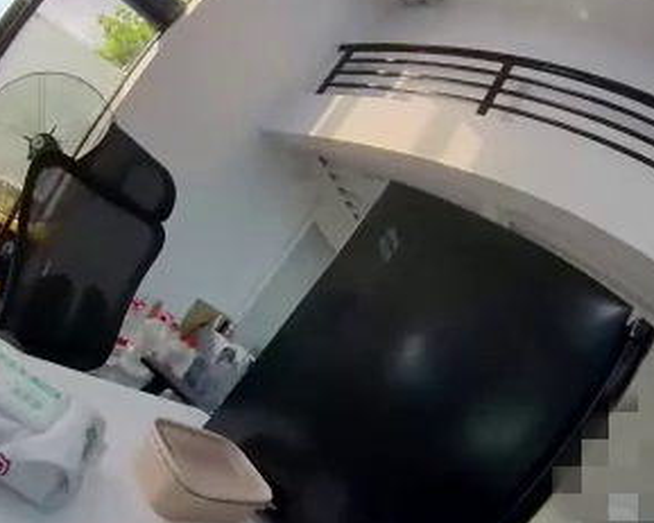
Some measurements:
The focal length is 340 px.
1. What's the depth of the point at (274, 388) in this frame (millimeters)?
Close to 448 millimeters.
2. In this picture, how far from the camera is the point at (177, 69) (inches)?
Its depth is about 101.0 inches.
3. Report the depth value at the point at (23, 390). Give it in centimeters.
17.5 centimeters or so.
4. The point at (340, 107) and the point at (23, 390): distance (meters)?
Around 3.074 meters.
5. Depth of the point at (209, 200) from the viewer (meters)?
It's about 3.053 meters away.
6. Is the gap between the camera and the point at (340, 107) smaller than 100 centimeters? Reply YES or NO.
NO
